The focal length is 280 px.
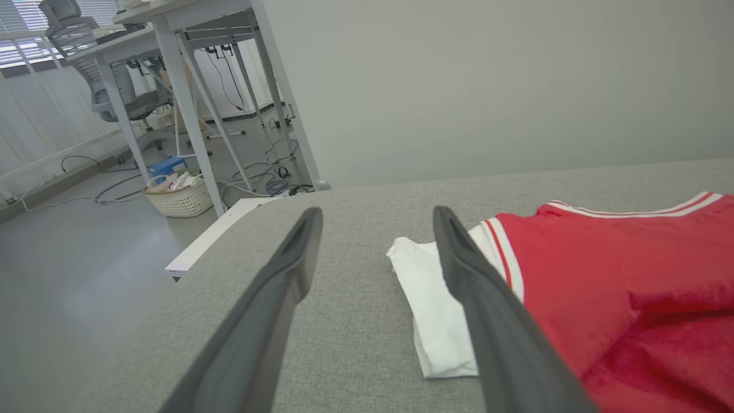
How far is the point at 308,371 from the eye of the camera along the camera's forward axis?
0.206 meters

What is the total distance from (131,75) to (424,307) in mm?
2744

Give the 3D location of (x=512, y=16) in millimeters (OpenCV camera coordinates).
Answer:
(247, -304, 455)

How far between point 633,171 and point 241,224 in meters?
0.554

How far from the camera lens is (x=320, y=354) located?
0.216m

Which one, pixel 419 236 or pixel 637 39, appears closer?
pixel 419 236

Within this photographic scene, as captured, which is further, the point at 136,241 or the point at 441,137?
the point at 136,241

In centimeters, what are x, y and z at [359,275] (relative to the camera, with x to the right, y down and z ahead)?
(-0.6, 7.6, 27.6)

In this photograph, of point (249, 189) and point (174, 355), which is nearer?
point (174, 355)

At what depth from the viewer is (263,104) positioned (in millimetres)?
2813

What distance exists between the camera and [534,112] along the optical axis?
530 millimetres

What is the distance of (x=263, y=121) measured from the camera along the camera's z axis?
8.737ft

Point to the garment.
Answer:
(602, 287)

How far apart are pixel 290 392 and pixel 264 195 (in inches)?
48.51

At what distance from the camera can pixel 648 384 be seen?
147 mm

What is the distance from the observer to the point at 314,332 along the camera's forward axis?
0.234 meters

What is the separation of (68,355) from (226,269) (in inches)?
35.13

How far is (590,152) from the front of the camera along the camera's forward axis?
0.542 m
